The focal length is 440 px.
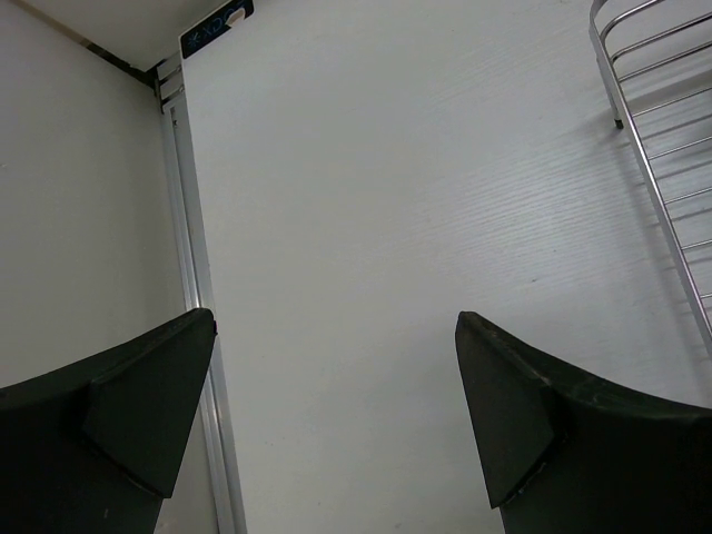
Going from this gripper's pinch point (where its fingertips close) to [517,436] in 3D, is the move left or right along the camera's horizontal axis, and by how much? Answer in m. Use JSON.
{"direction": "right", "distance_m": 0.042}

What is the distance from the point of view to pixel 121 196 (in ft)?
1.655

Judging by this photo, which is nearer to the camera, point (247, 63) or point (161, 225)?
point (247, 63)

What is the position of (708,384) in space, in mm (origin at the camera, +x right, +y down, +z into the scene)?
(222, 70, 266)

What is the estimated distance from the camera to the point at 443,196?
356 mm

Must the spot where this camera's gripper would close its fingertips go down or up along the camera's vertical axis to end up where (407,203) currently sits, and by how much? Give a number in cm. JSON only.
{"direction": "up", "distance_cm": 7.4}

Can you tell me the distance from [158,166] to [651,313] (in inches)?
21.41

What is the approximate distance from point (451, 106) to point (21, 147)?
1.331 feet

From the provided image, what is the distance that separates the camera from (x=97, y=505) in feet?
0.276

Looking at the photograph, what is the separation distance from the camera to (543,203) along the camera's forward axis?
32.1 centimetres

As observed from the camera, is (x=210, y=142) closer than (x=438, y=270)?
No

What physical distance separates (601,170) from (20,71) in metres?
0.545

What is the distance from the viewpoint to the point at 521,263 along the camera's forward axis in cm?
32.3

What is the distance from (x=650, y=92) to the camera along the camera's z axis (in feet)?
0.977

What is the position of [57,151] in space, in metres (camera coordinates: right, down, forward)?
(-0.301, -0.124, 0.449)

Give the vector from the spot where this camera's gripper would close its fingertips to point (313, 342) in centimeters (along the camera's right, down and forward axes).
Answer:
(-2.6, 4.7, 24.7)

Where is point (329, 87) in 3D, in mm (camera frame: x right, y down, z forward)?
(-17, -177, 420)

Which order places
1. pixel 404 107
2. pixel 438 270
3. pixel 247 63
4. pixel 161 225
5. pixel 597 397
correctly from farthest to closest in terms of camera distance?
pixel 161 225, pixel 247 63, pixel 404 107, pixel 438 270, pixel 597 397

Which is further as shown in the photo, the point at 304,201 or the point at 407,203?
the point at 304,201

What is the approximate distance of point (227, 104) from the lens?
0.481m

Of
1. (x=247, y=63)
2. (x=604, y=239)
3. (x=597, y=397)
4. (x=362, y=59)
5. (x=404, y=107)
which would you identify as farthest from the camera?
(x=247, y=63)

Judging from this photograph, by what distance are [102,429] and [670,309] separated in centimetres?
32.1

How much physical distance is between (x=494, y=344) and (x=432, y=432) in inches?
10.00

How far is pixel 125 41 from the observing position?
1.731 feet

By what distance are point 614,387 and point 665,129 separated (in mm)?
291

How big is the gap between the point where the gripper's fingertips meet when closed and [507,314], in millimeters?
214

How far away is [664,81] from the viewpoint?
0.295 m
